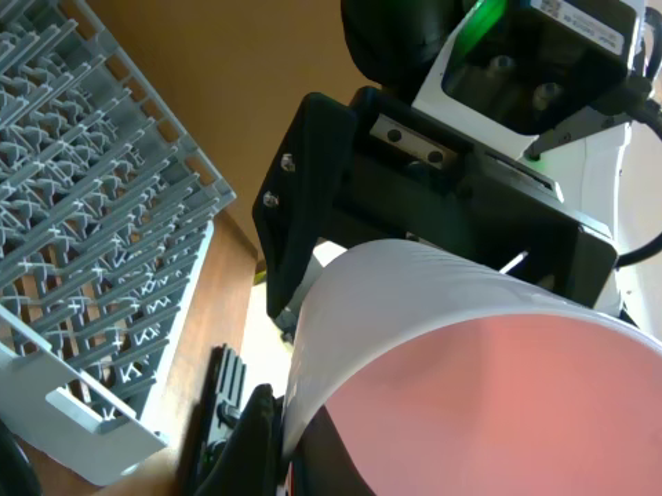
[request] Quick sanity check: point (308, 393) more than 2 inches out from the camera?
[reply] yes
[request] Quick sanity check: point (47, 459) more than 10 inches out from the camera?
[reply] yes
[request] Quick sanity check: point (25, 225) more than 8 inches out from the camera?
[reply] yes
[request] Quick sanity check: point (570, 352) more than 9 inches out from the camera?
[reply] no
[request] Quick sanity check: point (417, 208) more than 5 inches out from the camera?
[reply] yes
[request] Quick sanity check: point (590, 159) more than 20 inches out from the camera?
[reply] no
